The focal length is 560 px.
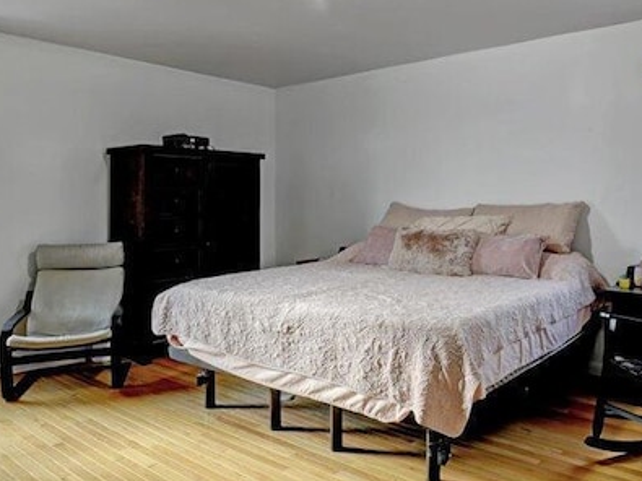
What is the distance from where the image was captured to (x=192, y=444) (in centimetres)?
297

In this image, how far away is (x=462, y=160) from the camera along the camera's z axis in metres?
4.48

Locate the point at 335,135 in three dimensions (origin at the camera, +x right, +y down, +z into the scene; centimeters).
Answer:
(16, -103, 547)

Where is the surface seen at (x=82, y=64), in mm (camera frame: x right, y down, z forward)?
(-1852, -1395, 4644)

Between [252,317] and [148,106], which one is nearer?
[252,317]

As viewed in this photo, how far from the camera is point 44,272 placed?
14.2 feet

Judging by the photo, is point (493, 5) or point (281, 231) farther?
point (281, 231)

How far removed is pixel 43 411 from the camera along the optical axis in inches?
140

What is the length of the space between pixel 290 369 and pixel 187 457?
0.64 meters

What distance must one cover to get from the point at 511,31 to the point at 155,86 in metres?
3.08

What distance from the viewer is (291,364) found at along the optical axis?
278cm

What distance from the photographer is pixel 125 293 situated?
457cm

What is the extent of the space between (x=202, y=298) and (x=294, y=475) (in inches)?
45.1

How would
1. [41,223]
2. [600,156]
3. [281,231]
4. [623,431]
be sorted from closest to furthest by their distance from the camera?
[623,431] < [600,156] < [41,223] < [281,231]

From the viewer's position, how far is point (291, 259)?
5992mm

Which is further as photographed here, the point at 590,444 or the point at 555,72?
the point at 555,72

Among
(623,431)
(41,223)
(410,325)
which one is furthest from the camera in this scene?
(41,223)

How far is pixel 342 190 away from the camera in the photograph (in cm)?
546

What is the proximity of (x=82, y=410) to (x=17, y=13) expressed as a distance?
250 cm

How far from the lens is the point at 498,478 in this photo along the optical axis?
240 centimetres

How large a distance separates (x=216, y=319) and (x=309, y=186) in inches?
111

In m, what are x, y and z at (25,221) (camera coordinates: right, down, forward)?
(-2.16, -0.14, 4.45)

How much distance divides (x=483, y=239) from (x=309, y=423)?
5.44 feet
